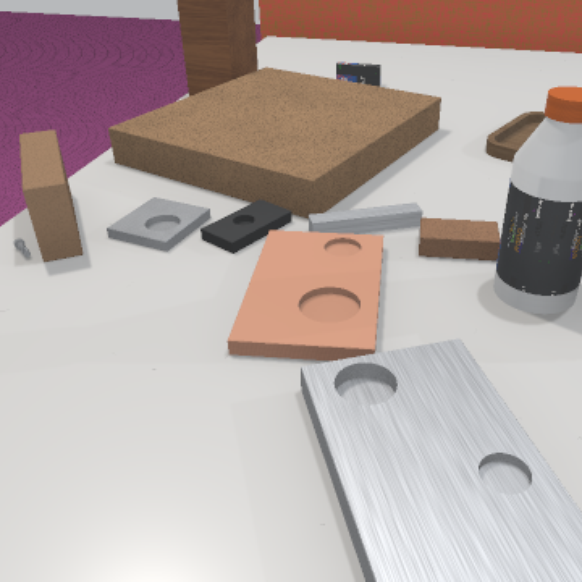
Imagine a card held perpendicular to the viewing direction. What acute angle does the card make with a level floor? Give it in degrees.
56°.
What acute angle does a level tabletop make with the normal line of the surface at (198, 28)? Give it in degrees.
0°.
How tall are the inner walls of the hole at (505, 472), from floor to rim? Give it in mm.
6 mm.
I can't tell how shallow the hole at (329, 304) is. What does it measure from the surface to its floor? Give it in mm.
6 mm.
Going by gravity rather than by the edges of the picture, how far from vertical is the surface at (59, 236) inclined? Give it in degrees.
0°.
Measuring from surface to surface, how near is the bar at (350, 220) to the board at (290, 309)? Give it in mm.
8 mm.
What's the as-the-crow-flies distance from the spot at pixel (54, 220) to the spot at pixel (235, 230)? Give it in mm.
134 mm.
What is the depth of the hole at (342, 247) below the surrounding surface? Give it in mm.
5 mm.
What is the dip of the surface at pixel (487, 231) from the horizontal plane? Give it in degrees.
0°.
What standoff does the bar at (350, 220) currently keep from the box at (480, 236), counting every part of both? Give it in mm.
16 mm.
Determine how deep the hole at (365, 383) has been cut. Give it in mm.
11 mm.
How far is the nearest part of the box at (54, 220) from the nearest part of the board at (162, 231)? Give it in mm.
21 mm.
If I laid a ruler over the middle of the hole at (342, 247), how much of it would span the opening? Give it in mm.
28 mm.
